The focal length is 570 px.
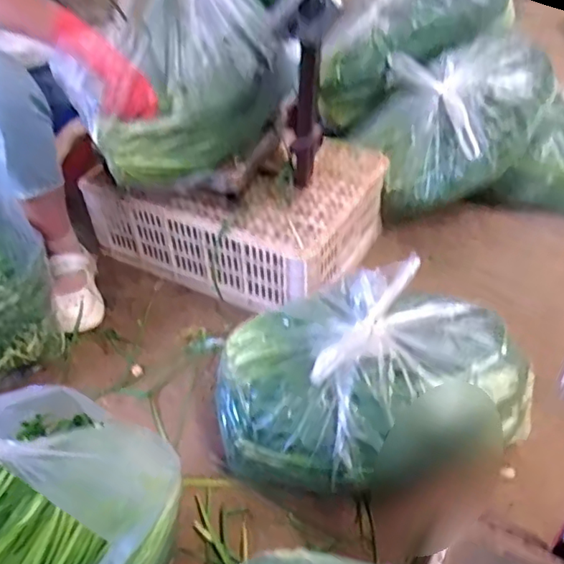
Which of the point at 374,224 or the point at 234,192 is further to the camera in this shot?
the point at 374,224

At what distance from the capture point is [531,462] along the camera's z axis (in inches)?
35.87

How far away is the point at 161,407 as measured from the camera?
3.292ft

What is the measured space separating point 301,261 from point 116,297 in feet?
1.44

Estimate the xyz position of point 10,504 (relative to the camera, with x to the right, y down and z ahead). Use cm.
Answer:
(-30.0, 24.5, 58.4)

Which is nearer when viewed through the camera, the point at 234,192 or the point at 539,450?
the point at 539,450

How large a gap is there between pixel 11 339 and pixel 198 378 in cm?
33.6

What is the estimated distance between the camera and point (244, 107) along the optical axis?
3.688 feet

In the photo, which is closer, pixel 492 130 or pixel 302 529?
pixel 302 529

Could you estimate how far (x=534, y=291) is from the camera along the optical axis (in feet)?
3.76

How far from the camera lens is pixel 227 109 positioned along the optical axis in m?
1.08

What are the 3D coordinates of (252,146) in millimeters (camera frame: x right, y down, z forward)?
(-62, -267, 1214)

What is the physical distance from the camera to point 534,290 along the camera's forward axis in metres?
1.15

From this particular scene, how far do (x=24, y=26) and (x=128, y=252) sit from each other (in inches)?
17.86

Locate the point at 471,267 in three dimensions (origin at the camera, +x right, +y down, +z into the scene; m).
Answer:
(0.404, -0.024, 1.253)

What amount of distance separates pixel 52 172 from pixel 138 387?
0.44 m

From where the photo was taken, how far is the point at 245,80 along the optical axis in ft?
3.55

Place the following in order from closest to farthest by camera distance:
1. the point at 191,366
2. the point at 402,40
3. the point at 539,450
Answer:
the point at 539,450 → the point at 191,366 → the point at 402,40

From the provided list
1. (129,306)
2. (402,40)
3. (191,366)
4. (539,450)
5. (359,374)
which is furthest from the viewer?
(402,40)

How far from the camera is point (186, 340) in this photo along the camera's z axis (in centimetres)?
113.6

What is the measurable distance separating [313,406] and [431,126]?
72.4 centimetres

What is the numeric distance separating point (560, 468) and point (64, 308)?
3.127ft

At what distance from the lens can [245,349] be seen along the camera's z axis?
91.6 cm
